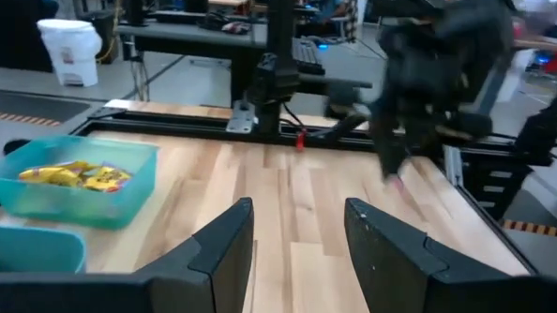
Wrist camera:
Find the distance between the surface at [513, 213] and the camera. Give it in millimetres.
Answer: 1974 mm
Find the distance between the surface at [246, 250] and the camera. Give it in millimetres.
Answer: 88 mm
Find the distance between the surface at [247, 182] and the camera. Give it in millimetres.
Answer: 521 mm
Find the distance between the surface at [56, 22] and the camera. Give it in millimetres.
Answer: 2962 mm
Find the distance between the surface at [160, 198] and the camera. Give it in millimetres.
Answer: 461 mm
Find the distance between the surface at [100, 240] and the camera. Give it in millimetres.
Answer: 378 mm
